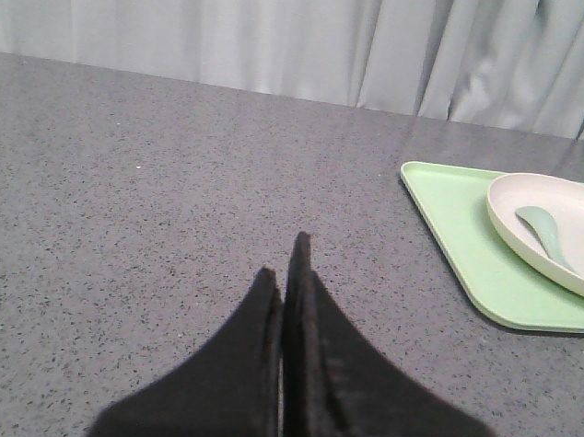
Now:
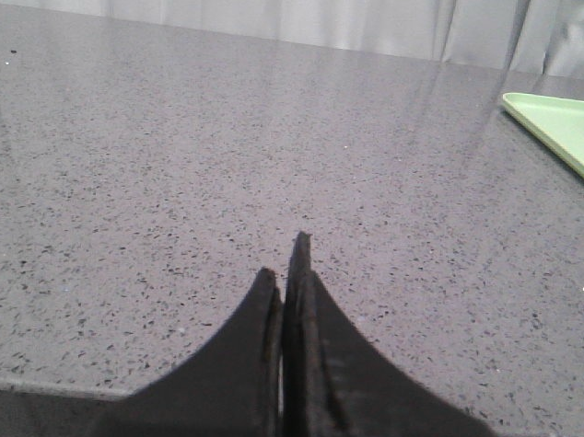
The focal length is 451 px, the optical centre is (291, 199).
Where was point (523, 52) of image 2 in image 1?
[430, 100]
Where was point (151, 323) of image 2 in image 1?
out of view
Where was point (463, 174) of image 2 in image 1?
[349, 277]
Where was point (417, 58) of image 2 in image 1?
[334, 102]
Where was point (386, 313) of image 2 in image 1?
out of view
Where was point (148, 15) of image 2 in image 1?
[60, 51]
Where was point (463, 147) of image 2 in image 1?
[356, 237]
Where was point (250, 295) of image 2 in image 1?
on the gripper
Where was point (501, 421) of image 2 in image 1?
out of view
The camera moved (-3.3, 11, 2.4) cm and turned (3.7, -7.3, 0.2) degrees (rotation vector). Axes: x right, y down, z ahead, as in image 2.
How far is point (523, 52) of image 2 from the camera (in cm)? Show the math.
In image 1: (430, 100)
Lens distortion: small
With the camera's turn undone = (430, 100) rotated by (-3.7, 7.3, -0.2) degrees = (493, 125)
Shift in y = 125 - 52 = 73 px
Pixels from centre = 125 - 199 = -74 px
Depth = (focal length · move down - pixels from centre · move ahead) / shift = (451 · 11 - (-74) · 2.4) / 73 = (4961 - (-177.6)) / 73 = 5138.6 / 73 = 70.4 cm
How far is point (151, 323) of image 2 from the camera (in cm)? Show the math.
In image 1: out of view, so can't triangulate
Depth by eye ≈ 18.3 cm
